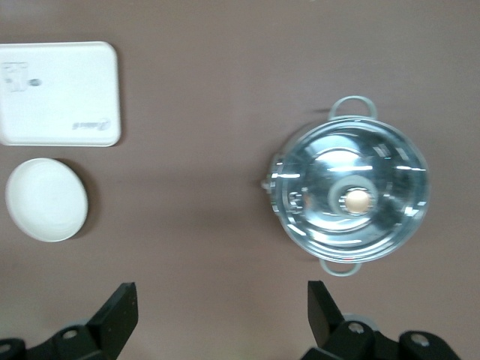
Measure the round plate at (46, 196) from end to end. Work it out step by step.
Physical size ≈ 20.5 cm
Edge pixels: (27, 161), (66, 239)
Size in pixels = √((66 − 27)² + (239 − 161)²) = 87 px
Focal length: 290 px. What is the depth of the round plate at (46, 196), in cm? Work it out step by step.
Depth = focal length × physical size ÷ size in pixels = 290 × 20.5 ÷ 87 = 68.3 cm
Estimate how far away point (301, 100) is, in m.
0.58
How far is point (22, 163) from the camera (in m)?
0.69
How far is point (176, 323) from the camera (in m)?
0.71
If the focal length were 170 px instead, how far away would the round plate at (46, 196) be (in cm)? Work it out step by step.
Depth = focal length × physical size ÷ size in pixels = 170 × 20.5 ÷ 87 = 40.1 cm
